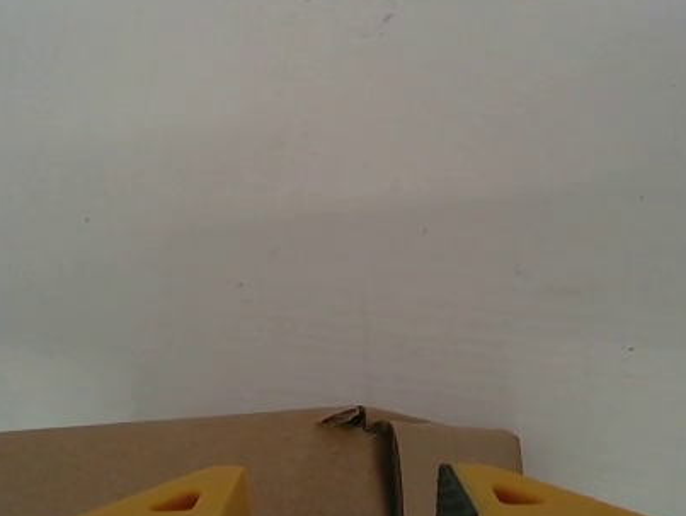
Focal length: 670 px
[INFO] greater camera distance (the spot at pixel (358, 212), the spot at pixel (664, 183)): the spot at pixel (358, 212)
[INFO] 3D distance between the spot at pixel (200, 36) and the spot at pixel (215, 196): 3.1 inches
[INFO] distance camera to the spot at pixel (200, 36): 11.5 inches
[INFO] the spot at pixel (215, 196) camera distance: 10.6 inches
